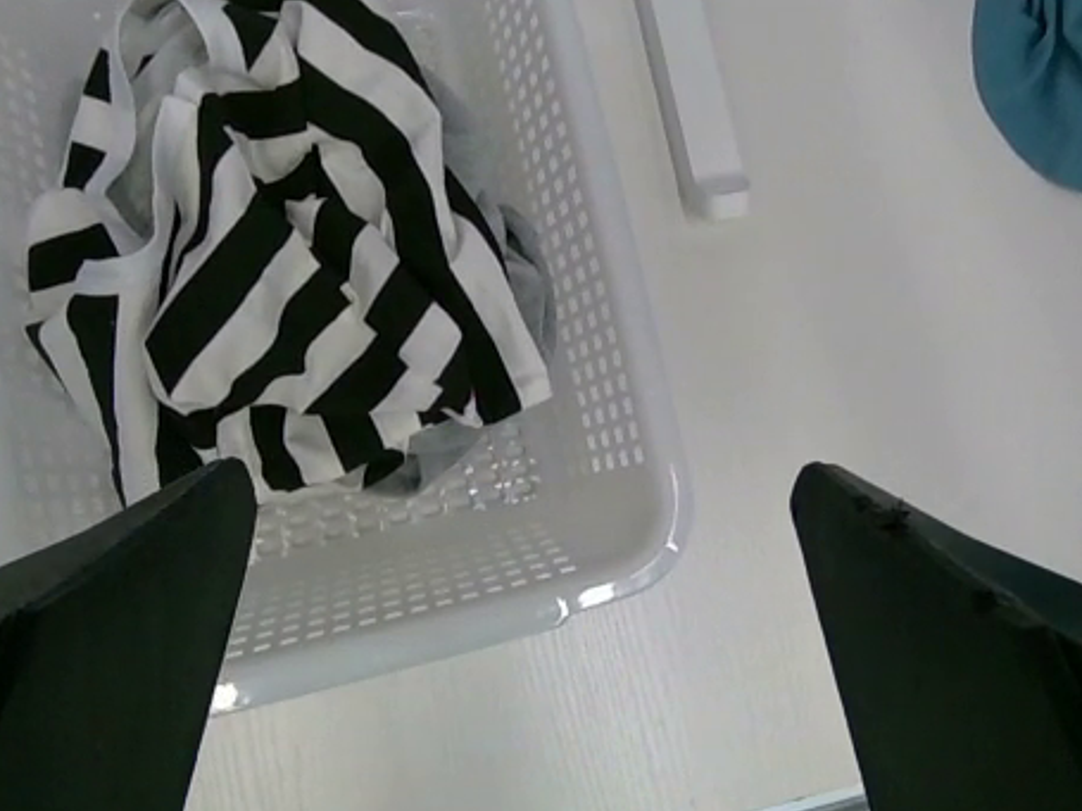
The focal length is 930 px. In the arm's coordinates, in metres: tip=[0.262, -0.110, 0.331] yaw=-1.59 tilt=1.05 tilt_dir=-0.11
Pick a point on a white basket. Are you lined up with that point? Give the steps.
White basket: at (564, 517)
Going straight down, the gripper lands at: (433, 511)
Gap right in the picture ~ 0.059 m
Gap up in the picture ~ -0.003 m
Picture right, in the arm's axes = (cos(yaw), sin(yaw)) = (cos(-1.59), sin(-1.59)) = (-0.019, -1.000)
Picture up, in the arm's axes = (-sin(yaw), cos(yaw)) = (1.000, -0.019)
Move = gap right * picture right + gap up * picture up = 0.059 * (-0.019, -1.000) + (-0.003) * (1.000, -0.019) = (-0.004, -0.059) m
Goal = tip + move = (0.262, -0.110) + (-0.004, -0.059) = (0.258, -0.169) m
Distance to move = sqrt((-0.004)**2 + (-0.059)**2) = 0.059 m
Lined up (within 0.02 m)? 0.059 >= 0.02, so no
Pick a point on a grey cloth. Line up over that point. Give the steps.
Grey cloth: at (441, 445)
Going straight down, the gripper lands at: (433, 511)
Gap right in the picture ~ 0.000 m
Gap up in the picture ~ 0.029 m
Picture right, in the arm's axes = (cos(yaw), sin(yaw)) = (cos(-1.59), sin(-1.59)) = (-0.019, -1.000)
Picture up, in the arm's axes = (-sin(yaw), cos(yaw)) = (1.000, -0.019)
Move = gap right * picture right + gap up * picture up = 0.000 * (-0.019, -1.000) + 0.029 * (1.000, -0.019) = (0.029, -0.001) m
Goal = tip + move = (0.262, -0.110) + (0.029, -0.001) = (0.291, -0.111) m
Distance to move = sqrt(0.029**2 + (-0.001)**2) = 0.029 m
Lined up before the move (within 0.02 m)? 0.029 >= 0.02, so no
